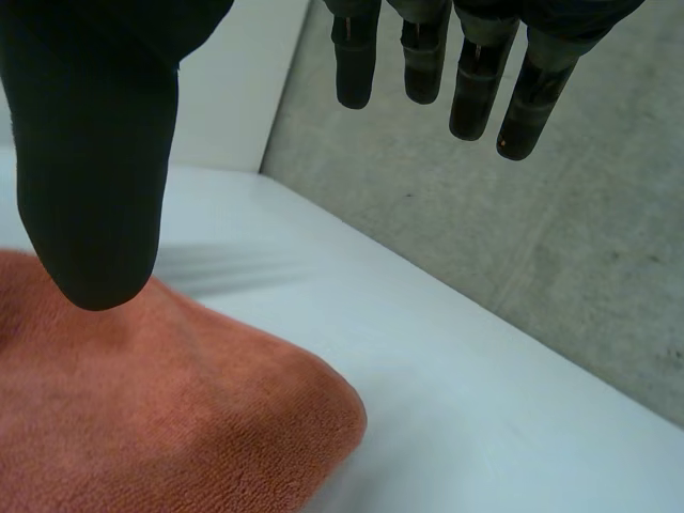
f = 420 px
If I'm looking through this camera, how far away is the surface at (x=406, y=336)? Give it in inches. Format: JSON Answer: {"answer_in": 18.4}
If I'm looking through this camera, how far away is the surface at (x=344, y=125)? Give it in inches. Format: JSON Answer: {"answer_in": 31.2}
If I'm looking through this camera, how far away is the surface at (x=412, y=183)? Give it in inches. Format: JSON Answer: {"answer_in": 28.0}
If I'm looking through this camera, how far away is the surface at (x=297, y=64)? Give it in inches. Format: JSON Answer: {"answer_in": 33.7}
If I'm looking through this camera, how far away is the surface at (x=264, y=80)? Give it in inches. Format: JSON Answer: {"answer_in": 32.4}
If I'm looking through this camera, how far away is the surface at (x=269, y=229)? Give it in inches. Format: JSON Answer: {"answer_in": 24.6}
